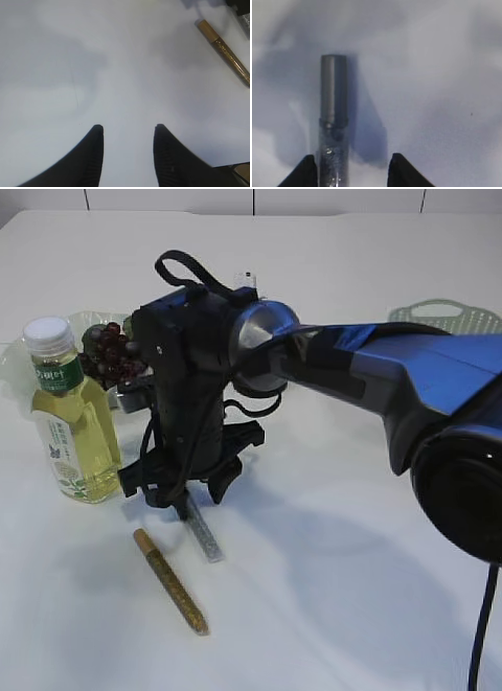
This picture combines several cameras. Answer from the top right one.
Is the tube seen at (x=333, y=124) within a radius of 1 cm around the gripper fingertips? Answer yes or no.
No
